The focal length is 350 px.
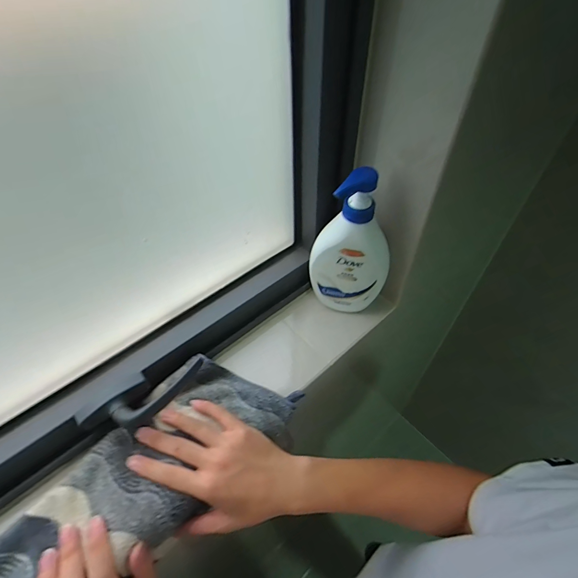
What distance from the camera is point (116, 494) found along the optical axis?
34.5 centimetres

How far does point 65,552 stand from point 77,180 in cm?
50.2

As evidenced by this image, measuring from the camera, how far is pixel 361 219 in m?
0.392

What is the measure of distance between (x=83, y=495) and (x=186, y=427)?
0.369 feet

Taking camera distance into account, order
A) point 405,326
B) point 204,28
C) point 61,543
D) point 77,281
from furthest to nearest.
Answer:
point 405,326
point 77,281
point 204,28
point 61,543

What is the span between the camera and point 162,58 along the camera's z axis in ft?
1.738

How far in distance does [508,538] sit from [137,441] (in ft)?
1.197

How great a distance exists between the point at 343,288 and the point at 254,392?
17.4cm

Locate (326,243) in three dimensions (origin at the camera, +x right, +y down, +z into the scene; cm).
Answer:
(4.6, -5.6, 43.2)

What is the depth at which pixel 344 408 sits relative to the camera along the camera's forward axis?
772 mm

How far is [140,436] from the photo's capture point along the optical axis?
0.380 metres

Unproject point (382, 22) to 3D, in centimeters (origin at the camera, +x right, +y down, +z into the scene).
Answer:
(9.8, -28.0, 36.4)

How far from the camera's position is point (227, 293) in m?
0.477

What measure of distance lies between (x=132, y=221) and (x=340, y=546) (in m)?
1.278

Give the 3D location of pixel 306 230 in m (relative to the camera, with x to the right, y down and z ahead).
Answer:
(0.024, -0.083, 0.488)

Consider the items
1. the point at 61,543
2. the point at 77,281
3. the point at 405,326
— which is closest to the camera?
the point at 61,543

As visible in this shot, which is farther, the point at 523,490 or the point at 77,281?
the point at 77,281

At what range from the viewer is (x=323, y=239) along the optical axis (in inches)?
17.20

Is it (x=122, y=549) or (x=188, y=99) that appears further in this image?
(x=188, y=99)

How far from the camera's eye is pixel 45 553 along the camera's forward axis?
0.315 meters

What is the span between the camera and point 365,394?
762 millimetres

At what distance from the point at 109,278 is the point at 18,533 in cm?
37.2

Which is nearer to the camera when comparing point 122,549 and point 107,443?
point 122,549
